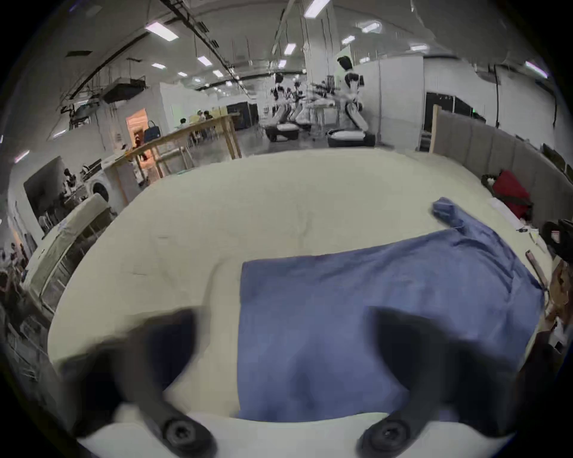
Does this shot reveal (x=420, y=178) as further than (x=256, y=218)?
Yes

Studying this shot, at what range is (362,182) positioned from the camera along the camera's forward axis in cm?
49.5

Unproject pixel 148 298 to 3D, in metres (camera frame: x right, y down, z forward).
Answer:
(-0.265, 0.131, 0.236)

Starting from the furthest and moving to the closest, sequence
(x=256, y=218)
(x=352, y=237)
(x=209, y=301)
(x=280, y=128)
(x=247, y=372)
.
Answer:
(x=280, y=128) > (x=256, y=218) > (x=352, y=237) > (x=209, y=301) > (x=247, y=372)

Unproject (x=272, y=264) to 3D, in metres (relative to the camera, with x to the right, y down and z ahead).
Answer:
(-0.023, 0.058, 0.277)

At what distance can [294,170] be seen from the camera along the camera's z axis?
2.039 feet

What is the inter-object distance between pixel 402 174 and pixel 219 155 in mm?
3630

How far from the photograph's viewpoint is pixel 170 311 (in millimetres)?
216

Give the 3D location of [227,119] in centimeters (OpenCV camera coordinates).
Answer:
(-55.7, -104.6, 132.3)

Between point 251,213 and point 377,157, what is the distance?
0.701 meters

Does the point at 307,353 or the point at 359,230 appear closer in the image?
the point at 307,353

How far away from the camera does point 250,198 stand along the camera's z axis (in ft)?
1.560

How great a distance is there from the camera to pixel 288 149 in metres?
2.816

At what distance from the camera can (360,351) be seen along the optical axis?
0.499 ft

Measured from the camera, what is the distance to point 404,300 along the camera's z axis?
0.190 m

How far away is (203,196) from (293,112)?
4.782m

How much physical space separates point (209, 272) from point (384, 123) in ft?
11.907

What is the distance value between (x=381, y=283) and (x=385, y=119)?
3.505 metres

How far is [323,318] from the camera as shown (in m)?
0.197

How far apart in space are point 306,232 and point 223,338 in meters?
0.240

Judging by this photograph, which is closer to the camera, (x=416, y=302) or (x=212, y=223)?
(x=416, y=302)

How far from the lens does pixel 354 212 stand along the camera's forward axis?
0.372 m

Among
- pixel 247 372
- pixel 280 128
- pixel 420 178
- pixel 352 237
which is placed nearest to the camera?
pixel 247 372
